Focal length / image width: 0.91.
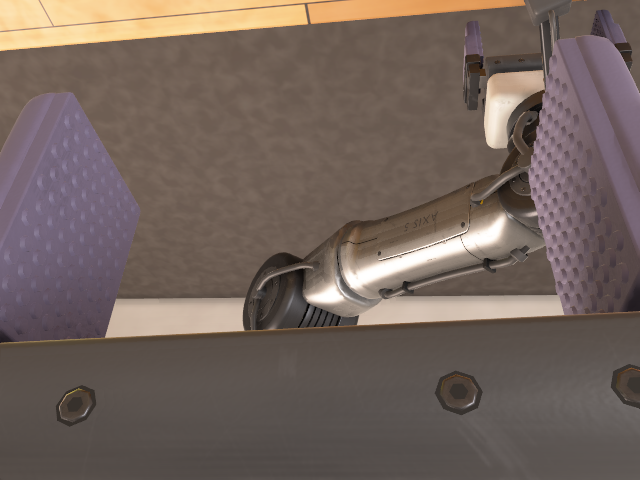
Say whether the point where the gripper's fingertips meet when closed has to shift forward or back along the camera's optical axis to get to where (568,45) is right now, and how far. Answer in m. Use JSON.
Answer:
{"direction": "back", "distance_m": 0.023}

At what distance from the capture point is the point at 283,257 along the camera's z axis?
61.6 centimetres

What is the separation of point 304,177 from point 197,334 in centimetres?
163.6

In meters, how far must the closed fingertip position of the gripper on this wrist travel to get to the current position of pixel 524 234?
0.322

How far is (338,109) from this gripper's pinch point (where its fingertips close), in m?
1.396

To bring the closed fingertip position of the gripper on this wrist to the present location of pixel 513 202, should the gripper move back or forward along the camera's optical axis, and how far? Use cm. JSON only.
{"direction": "forward", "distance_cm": 25.8}

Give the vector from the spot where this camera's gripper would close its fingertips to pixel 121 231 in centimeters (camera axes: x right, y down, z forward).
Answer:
(-4.6, 2.1, 0.9)

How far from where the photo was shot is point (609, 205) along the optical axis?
0.285 feet

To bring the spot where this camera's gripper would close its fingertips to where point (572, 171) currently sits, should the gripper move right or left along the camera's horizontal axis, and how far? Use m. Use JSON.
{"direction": "right", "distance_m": 0.045}

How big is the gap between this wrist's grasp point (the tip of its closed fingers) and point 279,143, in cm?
149.4

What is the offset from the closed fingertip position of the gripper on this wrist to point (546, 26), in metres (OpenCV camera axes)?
(0.149, -0.117, 0.254)

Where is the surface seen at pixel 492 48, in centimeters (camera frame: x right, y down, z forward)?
(38.7, -42.9, 131.8)

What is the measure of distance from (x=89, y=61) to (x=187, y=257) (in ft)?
2.651

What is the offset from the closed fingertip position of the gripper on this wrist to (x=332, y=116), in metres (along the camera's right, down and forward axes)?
(0.033, -0.295, 1.380)

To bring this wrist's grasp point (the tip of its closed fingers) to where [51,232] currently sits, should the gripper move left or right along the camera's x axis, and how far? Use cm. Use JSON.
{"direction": "left", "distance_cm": 4.9}

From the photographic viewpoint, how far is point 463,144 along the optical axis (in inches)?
60.95

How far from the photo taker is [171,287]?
223.2cm

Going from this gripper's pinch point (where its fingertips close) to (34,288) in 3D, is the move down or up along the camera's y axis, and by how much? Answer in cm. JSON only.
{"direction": "down", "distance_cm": 3.1}

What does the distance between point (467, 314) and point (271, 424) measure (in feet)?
6.835

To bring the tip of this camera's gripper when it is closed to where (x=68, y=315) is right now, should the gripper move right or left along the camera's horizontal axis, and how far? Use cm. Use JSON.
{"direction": "left", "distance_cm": 4.7}
